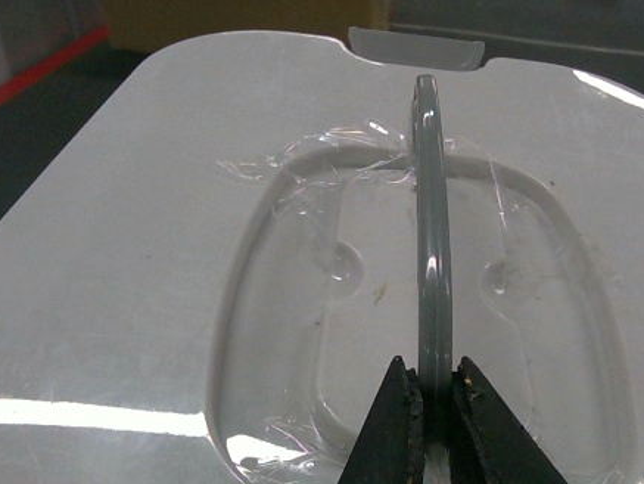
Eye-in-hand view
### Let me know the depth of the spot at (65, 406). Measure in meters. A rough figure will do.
0.13 meters

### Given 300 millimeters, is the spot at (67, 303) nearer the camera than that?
Yes

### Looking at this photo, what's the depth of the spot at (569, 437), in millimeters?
122 millimeters

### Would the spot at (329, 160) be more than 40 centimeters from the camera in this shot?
No

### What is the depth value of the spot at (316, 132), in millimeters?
210 millimeters

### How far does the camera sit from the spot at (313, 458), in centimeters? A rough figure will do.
12 centimeters

